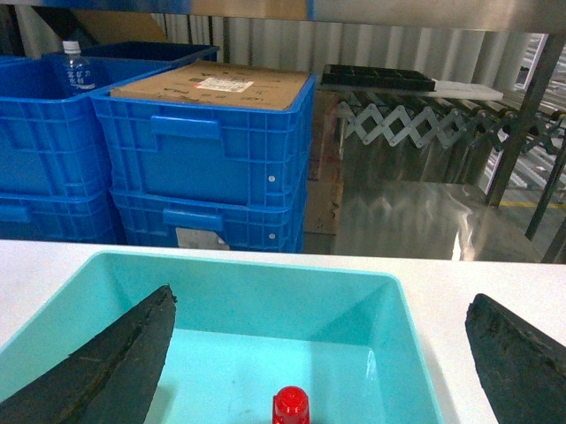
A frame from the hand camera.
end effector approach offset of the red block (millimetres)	76
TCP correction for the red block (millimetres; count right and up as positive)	-8, -175
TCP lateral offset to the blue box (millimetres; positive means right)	-35
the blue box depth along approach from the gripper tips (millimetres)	203
